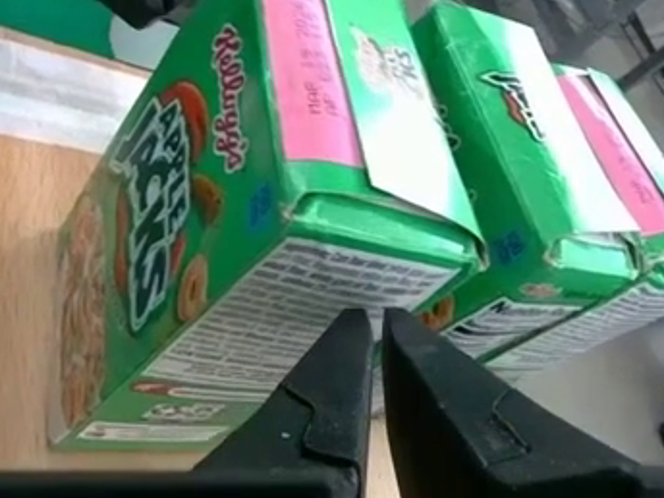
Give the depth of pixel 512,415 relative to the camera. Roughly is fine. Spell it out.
Three inches
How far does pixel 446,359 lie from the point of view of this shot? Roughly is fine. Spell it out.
Three inches
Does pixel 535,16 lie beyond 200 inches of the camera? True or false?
False
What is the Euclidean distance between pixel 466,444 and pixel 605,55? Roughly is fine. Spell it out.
One hundred fifty-seven inches
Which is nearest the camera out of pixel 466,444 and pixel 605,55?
Pixel 466,444
